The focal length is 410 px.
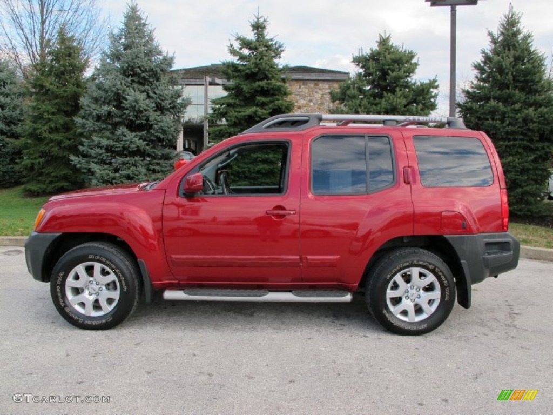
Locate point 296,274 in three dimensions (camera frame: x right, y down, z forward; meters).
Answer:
(0.19, 0.63, 3.85)

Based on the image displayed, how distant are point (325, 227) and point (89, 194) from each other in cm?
229

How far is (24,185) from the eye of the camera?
15953mm

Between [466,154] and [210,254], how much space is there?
2575 mm

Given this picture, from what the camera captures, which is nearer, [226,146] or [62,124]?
[226,146]

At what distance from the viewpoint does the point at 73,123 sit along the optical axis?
1402 cm

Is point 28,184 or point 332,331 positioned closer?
point 332,331

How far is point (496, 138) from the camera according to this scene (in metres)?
9.90

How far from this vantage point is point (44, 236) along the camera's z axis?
3930 mm

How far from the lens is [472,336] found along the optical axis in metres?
3.83

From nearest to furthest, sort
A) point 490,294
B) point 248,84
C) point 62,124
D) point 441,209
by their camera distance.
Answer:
point 441,209 → point 490,294 → point 248,84 → point 62,124

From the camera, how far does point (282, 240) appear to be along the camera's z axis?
3748mm

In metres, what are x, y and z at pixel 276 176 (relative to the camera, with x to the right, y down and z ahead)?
(0.01, -0.70, 9.27)

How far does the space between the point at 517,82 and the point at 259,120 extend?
6302 mm

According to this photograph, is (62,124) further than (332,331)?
Yes

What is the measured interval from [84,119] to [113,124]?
0.96 m

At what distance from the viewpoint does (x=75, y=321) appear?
387 centimetres

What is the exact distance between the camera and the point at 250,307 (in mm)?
4555

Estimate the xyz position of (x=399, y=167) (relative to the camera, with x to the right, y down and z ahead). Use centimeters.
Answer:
(115, -37, 384)

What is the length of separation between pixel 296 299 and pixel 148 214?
157 centimetres

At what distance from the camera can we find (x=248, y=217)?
12.3ft

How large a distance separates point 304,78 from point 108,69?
11999 millimetres

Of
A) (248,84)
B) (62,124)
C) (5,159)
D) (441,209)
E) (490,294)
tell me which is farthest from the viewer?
(5,159)
